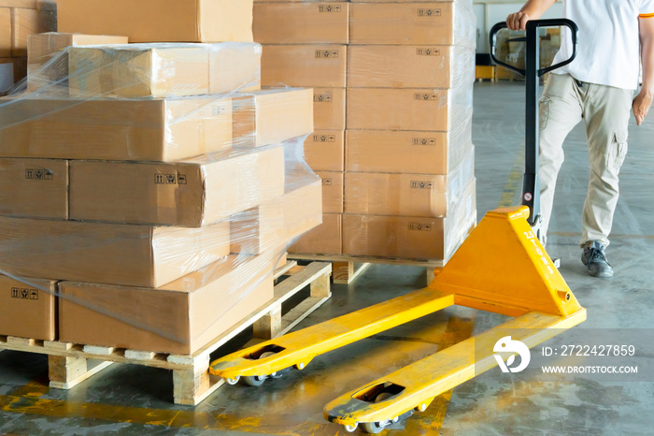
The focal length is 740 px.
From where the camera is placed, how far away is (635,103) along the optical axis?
13.7 feet

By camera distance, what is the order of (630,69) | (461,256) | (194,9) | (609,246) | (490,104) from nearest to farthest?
(194,9), (461,256), (630,69), (609,246), (490,104)

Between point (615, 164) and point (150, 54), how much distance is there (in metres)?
2.83

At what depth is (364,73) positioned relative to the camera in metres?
3.88

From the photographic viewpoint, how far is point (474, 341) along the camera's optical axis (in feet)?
9.09

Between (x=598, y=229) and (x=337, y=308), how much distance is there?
5.48 feet

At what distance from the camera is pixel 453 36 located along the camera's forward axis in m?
3.77

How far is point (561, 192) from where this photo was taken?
677cm

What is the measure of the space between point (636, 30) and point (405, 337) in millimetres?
2153

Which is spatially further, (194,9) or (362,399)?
(194,9)

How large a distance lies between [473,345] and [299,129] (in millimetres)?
1300

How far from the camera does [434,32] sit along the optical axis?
377cm

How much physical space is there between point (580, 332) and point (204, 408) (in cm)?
176

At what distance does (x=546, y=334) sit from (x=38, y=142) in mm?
2050

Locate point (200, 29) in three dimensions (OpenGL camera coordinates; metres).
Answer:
(-0.48, 0.71, -2.81)

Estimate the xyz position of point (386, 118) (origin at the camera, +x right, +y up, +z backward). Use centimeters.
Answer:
(31, 52, -389)

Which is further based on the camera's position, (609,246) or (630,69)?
(609,246)

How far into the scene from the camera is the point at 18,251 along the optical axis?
270 centimetres

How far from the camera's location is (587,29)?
400 centimetres

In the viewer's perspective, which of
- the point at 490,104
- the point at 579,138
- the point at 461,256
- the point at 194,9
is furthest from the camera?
the point at 490,104

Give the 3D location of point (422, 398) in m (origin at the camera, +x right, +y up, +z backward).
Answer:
(0.31, -0.57, -2.38)

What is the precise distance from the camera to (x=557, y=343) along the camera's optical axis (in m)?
3.23

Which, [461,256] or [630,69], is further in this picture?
[630,69]
